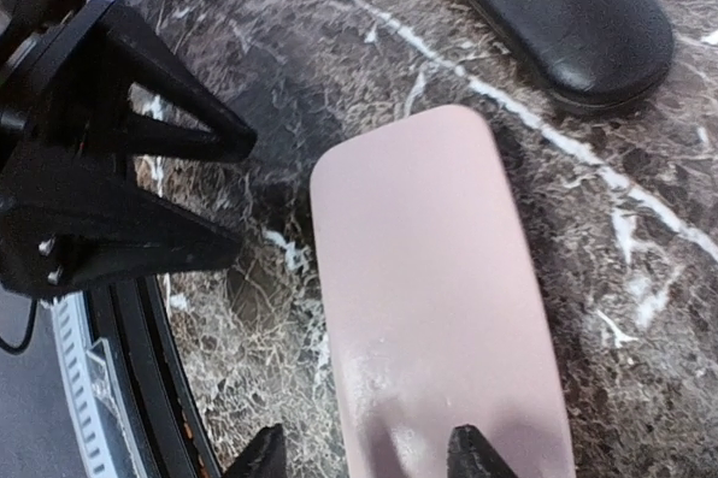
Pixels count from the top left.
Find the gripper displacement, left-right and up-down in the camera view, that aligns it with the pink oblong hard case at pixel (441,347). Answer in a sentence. Aiming the tool tip at the pink oblong hard case at pixel (441,347) without moving forward requires 21 mm to the right and 9 mm up.
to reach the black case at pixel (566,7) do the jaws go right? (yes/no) yes
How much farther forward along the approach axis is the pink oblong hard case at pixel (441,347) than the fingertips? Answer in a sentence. Looking down the gripper's axis, the fingertips are behind the pink oblong hard case at pixel (441,347) by 28 mm.
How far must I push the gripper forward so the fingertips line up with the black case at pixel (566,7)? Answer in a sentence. Counting only the direction the gripper points, the black case at pixel (566,7) is ahead of the jaw tips by 84 mm.
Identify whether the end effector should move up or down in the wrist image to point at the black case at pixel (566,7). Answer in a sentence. For pointing at the black case at pixel (566,7), the required shift in the wrist image is up.
